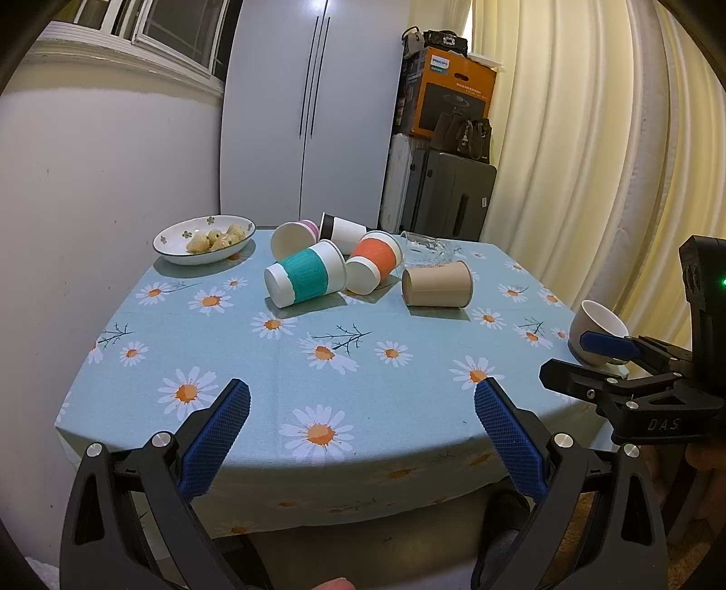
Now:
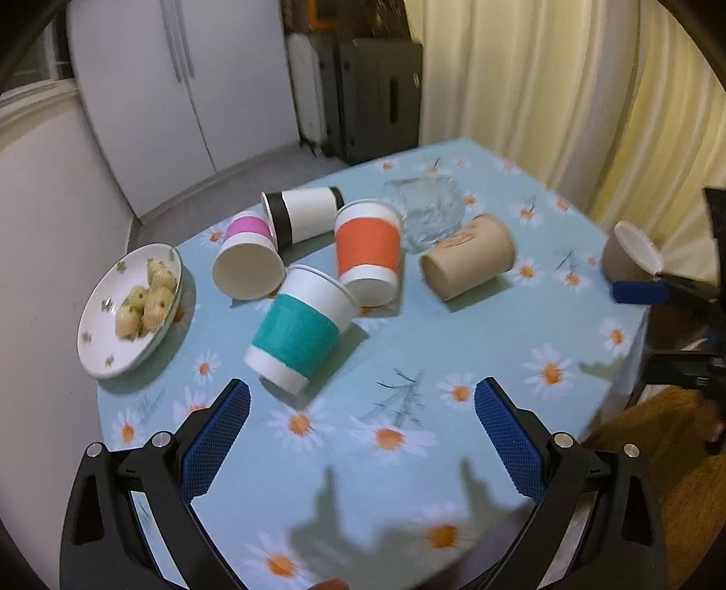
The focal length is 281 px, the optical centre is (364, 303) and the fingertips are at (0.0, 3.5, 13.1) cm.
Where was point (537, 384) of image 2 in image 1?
[460, 376]
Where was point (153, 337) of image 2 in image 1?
[211, 254]
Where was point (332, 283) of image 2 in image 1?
[338, 252]
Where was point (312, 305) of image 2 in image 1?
[321, 258]
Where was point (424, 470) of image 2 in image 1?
[336, 381]
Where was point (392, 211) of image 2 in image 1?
[396, 243]
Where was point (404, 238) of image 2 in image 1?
[399, 263]
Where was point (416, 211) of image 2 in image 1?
[414, 249]
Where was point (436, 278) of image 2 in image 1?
[407, 287]
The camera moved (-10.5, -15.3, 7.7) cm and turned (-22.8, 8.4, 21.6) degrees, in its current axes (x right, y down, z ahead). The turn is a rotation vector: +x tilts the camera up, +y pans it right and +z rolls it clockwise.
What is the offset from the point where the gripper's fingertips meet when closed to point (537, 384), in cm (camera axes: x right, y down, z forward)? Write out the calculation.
Same point in image 1: (460, 376)
Lens distortion: too large to triangulate
Depth by eye ≈ 22.8 cm
Right of the camera ≈ 16.8 cm
Down from the camera ≈ 7.9 cm
From the fingertips = (right, down, depth) - fingertips = (16.8, 7.9, 22.8) - (0.0, 3.5, 13.1) = (16.8, 4.4, 9.7) cm
Between the fingers? no
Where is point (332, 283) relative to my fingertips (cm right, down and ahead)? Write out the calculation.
Same point in image 1: (338, 252)
Lens distortion: small
With the camera's turn undone = (338, 252) rotated by (22.8, -8.4, -21.6) degrees = (244, 145)
Disparity in y = 145 - 283 = -138 px
Pixels from centre = 145 - 303 = -158 px
Depth = (focal length · move down - pixels from centre · move ahead) / disparity = (281 · (-15.3) - (-158) · 7.7) / (-138) = (-4299.3 - (-1216.6)) / (-138) = -3082.7 / (-138) = 22.3 cm
Right of the camera = (x - centre x) · depth / focal length = (332 - 364) · 22.3 / 281 = -2.5 cm
Down from the camera = (y - centre y) · depth / focal length = (283 - 303) · 22.3 / 281 = -1.6 cm
From the fingertips = (right, down, depth) - fingertips = (-2.5, -1.6, 22.3) - (0.0, 3.5, 13.1) = (-2.5, -5.1, 9.2) cm
Between the fingers? no
